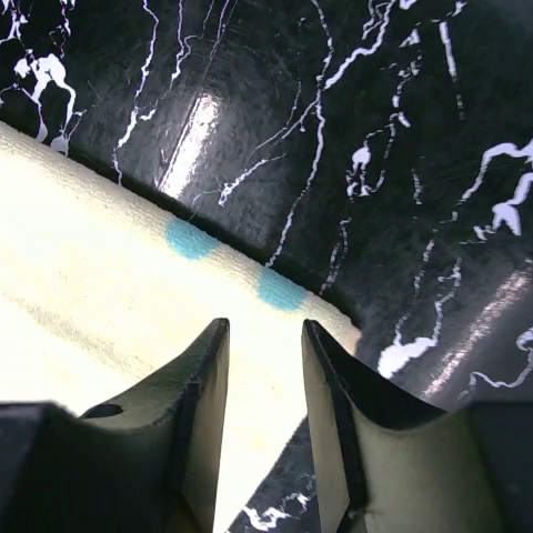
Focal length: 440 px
To be level with the towel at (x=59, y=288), the gripper must still advance 5.1 cm.
